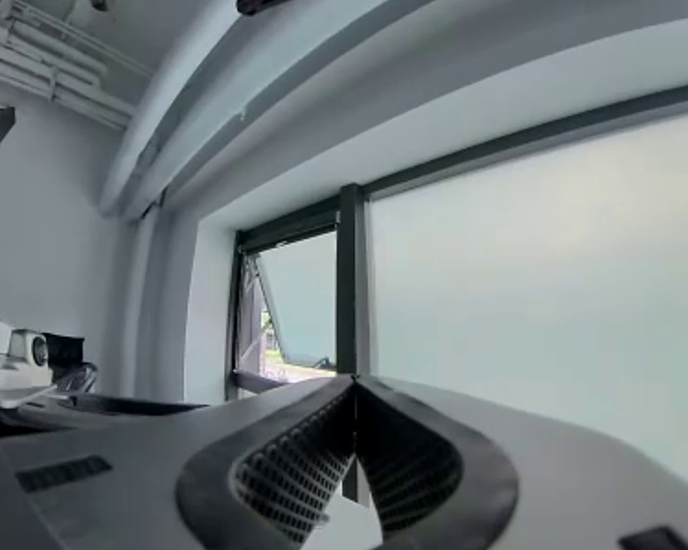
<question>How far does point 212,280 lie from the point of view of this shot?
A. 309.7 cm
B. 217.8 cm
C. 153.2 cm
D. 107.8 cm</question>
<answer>C</answer>
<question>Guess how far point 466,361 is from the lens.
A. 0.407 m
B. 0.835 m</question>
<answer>B</answer>
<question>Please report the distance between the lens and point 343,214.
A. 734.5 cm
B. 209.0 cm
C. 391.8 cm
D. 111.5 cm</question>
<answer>D</answer>
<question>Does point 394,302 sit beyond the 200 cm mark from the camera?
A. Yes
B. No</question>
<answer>B</answer>
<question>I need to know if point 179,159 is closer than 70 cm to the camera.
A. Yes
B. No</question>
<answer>B</answer>
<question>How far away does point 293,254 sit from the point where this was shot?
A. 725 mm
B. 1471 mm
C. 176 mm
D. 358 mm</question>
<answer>B</answer>
